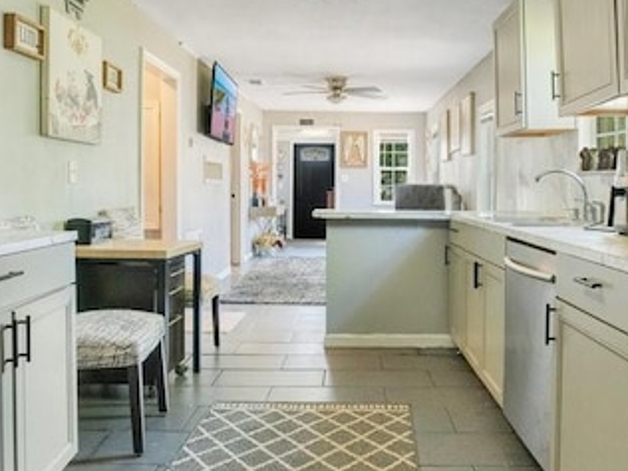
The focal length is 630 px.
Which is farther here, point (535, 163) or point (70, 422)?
point (535, 163)

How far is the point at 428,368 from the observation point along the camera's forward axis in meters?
3.55

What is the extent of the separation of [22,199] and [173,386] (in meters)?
1.16

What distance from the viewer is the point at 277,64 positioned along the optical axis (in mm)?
6172

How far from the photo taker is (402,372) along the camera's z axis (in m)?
3.48

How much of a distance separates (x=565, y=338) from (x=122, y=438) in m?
1.79

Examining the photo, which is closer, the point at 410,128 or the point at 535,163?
the point at 535,163

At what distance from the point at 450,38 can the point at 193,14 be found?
1.98 metres

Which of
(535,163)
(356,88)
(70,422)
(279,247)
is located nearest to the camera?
(70,422)

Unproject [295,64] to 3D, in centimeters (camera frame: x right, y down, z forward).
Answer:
(-17, -169, 616)

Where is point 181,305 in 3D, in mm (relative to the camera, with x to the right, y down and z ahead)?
(-678, 356, 3420)

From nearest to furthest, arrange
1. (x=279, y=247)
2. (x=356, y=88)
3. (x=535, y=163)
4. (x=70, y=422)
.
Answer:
(x=70, y=422) → (x=535, y=163) → (x=356, y=88) → (x=279, y=247)

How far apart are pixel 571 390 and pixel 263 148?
29.0 feet

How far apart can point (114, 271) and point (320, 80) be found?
457cm

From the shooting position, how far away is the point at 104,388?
3.24 m

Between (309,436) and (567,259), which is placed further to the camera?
(309,436)

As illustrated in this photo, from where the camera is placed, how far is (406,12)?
4.17 meters

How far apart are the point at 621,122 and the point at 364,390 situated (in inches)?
74.4

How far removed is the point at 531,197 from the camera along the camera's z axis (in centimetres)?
426

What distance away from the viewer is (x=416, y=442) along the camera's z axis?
2562 millimetres

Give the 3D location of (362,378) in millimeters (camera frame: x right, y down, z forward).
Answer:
(270, 750, 3392)

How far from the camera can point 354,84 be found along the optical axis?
7.28m

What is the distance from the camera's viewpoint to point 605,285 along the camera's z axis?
1.58 metres
